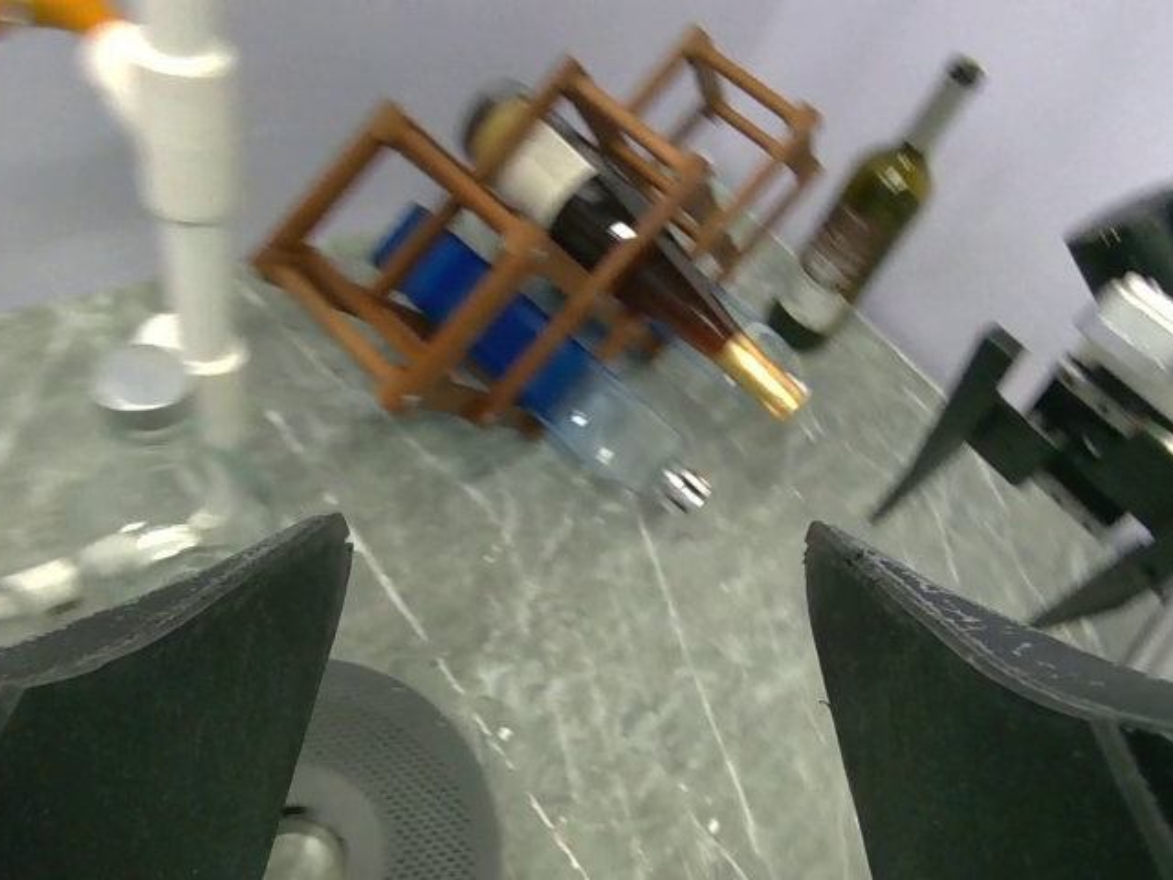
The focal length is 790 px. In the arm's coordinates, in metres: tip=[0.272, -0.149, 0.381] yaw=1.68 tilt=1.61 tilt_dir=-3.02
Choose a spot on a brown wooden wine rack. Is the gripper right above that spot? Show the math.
Brown wooden wine rack: pixel (517, 242)
Going straight down, the gripper lands: below the picture
Error right in the picture ~ -0.010 m
Error up in the picture ~ 0.268 m
Picture right, in the arm's axes = (cos(yaw), sin(yaw)) = (cos(1.68), sin(1.68)) = (-0.109, 0.994)
Picture up, in the arm's axes = (-sin(yaw), cos(yaw)) = (-0.994, -0.109)
Move = error right * picture right + error up * picture up = -0.010 * (-0.109, 0.994) + 0.268 * (-0.994, -0.109) = (-0.265, -0.039) m
New position = tip + move = (0.272, -0.149) + (-0.265, -0.039) = (0.007, -0.188) m
Distance to move = sqrt((-0.265)**2 + (-0.039)**2) = 0.268 m
Lined up (within 0.02 m)? 0.268 >= 0.02, so no
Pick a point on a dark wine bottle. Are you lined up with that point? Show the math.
Dark wine bottle: pixel (620, 230)
Going straight down, the gripper lands: below the picture
Error right in the picture ~ 0.062 m
Error up in the picture ~ 0.389 m
Picture right, in the arm's axes = (cos(yaw), sin(yaw)) = (cos(1.68), sin(1.68)) = (-0.109, 0.994)
Picture up, in the arm's axes = (-sin(yaw), cos(yaw)) = (-0.994, -0.109)
Move = error right * picture right + error up * picture up = 0.062 * (-0.109, 0.994) + 0.389 * (-0.994, -0.109) = (-0.393, 0.019) m
New position = tip + move = (0.272, -0.149) + (-0.393, 0.019) = (-0.121, -0.130) m
Distance to move = sqrt((-0.393)**2 + 0.019**2) = 0.393 m
Lined up (within 0.02 m)? 0.393 >= 0.02, so no
